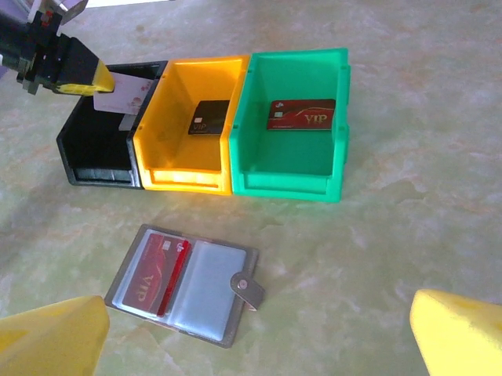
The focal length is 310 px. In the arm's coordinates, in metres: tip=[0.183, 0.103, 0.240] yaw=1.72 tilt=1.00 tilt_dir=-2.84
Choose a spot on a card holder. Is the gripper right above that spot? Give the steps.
Card holder: pixel (190, 285)
Spot straight below the gripper: (315, 351)
Gap right in the image: about -0.126 m
Gap up in the image: about 0.068 m
Image right, in the arm's axes = (cos(yaw), sin(yaw)) = (cos(1.72), sin(1.72)) = (-0.149, 0.989)
Image up, in the arm's axes = (-sin(yaw), cos(yaw)) = (-0.989, -0.149)
Move = gap right * image right + gap up * image up = -0.126 * (-0.149, 0.989) + 0.068 * (-0.989, -0.149) = (-0.048, -0.135) m
Goal = tip + move = (0.183, 0.103) + (-0.048, -0.135) = (0.135, -0.032) m
Length of the move = sqrt((-0.048)^2 + (-0.135)^2) = 0.143 m
Lined up (within 0.02 m)? 0.143 >= 0.02, so no
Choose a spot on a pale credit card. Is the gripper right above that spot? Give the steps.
Pale credit card: pixel (126, 99)
Spot straight below the gripper: (315, 351)
Gap right in the image: about -0.215 m
Gap up in the image: about 0.307 m
Image right, in the arm's axes = (cos(yaw), sin(yaw)) = (cos(1.72), sin(1.72)) = (-0.149, 0.989)
Image up, in the arm's axes = (-sin(yaw), cos(yaw)) = (-0.989, -0.149)
Move = gap right * image right + gap up * image up = -0.215 * (-0.149, 0.989) + 0.307 * (-0.989, -0.149) = (-0.272, -0.258) m
Goal = tip + move = (0.183, 0.103) + (-0.272, -0.258) = (-0.089, -0.155) m
Length of the move = sqrt((-0.272)^2 + (-0.258)^2) = 0.375 m
Lined up (within 0.02 m)? 0.375 >= 0.02, so no
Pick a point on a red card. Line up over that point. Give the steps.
Red card: pixel (309, 113)
Spot straight below the gripper: (315, 351)
Gap right in the image: about 0.026 m
Gap up in the image: about 0.285 m
Image right, in the arm's axes = (cos(yaw), sin(yaw)) = (cos(1.72), sin(1.72)) = (-0.149, 0.989)
Image up, in the arm's axes = (-sin(yaw), cos(yaw)) = (-0.989, -0.149)
Move = gap right * image right + gap up * image up = 0.026 * (-0.149, 0.989) + 0.285 * (-0.989, -0.149) = (-0.286, -0.017) m
Goal = tip + move = (0.183, 0.103) + (-0.286, -0.017) = (-0.103, 0.086) m
Length of the move = sqrt((-0.286)^2 + (-0.017)^2) = 0.287 m
Lined up before moving (within 0.02 m)? 0.287 >= 0.02, so no
